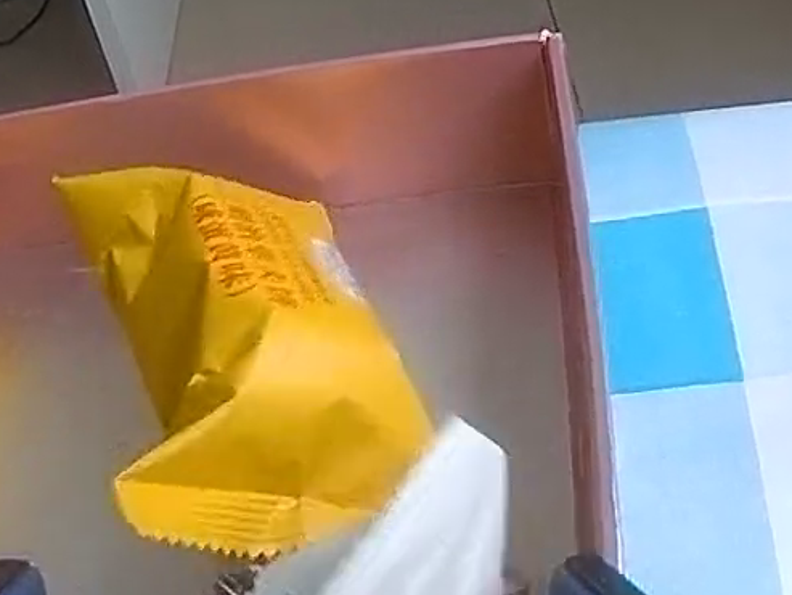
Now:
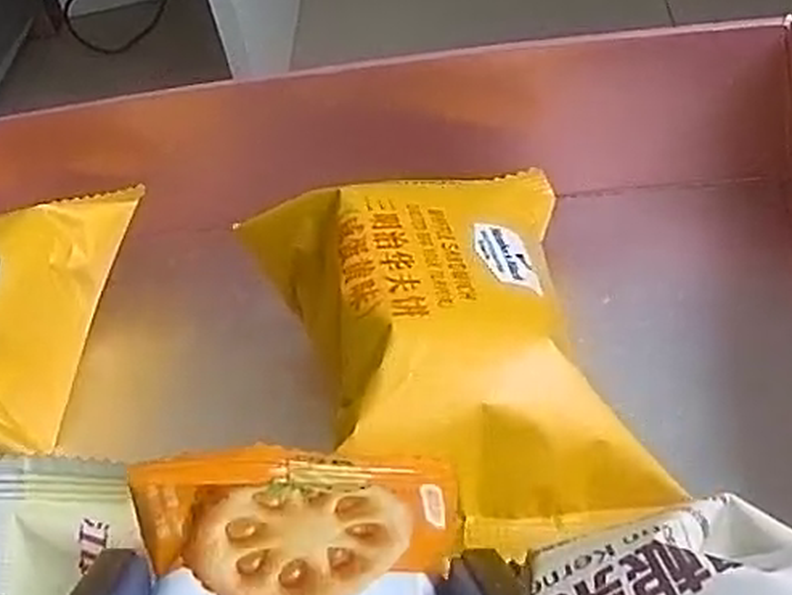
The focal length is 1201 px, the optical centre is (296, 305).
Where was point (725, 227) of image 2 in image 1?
[491, 233]
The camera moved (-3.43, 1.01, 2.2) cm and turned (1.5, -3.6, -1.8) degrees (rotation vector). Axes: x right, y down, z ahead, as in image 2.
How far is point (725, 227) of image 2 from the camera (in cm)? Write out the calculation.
Same point in image 1: (491, 233)
Lens distortion: too large to triangulate
Depth: about 27.1 cm
